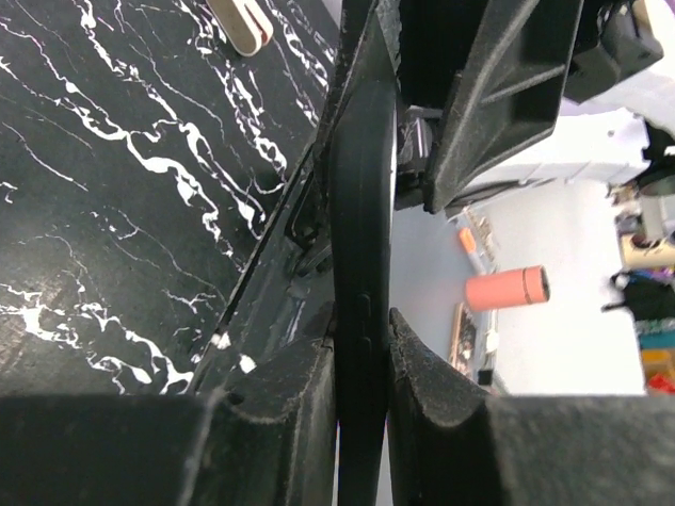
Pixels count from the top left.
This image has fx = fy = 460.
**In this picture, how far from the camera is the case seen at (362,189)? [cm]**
8.9

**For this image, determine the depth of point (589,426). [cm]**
3.1

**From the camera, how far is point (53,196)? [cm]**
28.2

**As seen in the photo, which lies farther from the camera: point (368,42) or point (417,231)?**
point (417,231)

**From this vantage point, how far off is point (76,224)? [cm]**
28.9

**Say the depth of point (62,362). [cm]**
26.7

